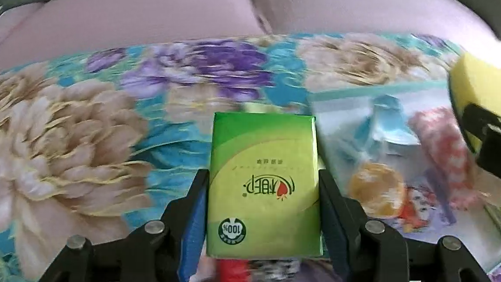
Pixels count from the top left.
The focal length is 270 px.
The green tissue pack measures 4 centimetres across.
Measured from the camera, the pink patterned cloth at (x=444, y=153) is 22 centimetres away.
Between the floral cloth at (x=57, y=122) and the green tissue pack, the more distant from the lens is the floral cloth.
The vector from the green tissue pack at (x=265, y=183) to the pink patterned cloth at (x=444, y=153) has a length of 22 centimetres.
